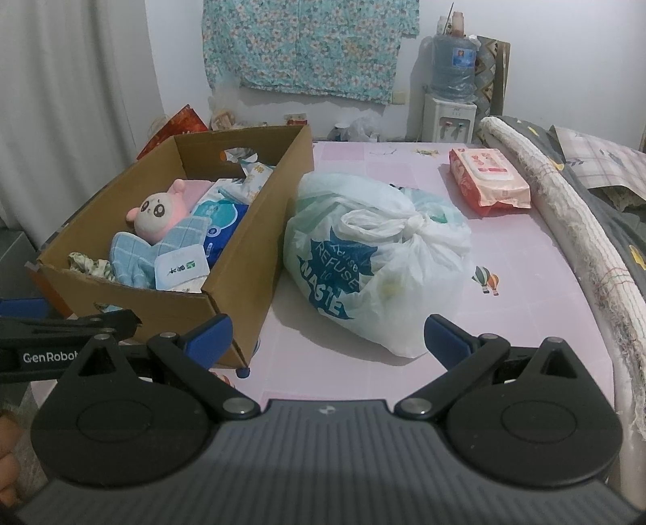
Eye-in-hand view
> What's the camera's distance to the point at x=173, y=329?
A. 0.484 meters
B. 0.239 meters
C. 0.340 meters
B.
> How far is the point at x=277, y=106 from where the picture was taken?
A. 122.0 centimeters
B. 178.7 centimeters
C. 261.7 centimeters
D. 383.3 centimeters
B.
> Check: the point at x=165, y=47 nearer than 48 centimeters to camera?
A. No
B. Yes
A.
